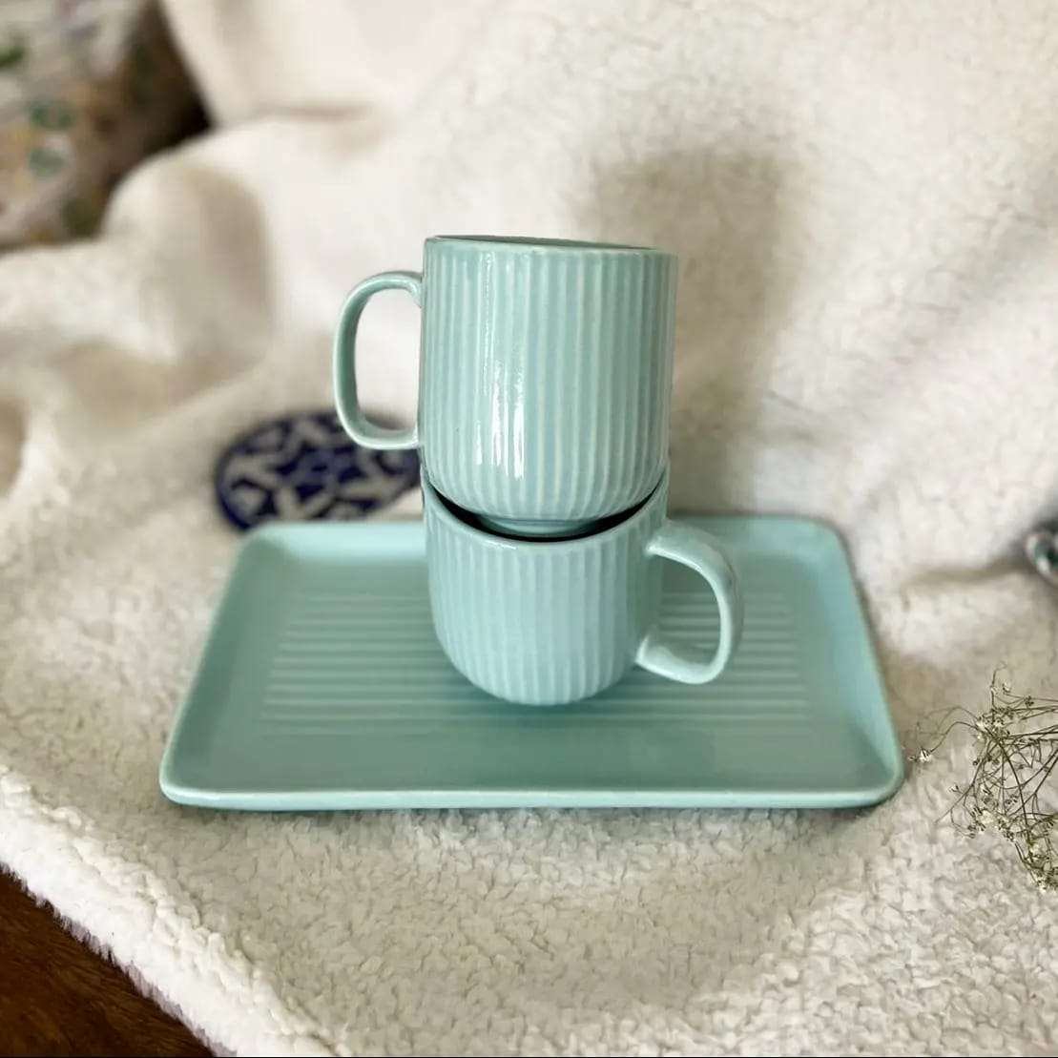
> Which one is less deep in the scene, the blue and white patterned plate or the lower mint green mug at x=571, y=602? Return JSON.
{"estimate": "lower mint green mug"}
> closer to camera: the mint green tray at x=440, y=739 or pixel x=280, y=237? Return JSON.
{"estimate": "mint green tray at x=440, y=739"}
> Find which of pixel x=705, y=207 and pixel x=366, y=813 lies farther from the camera. Return JSON.
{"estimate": "pixel x=705, y=207"}
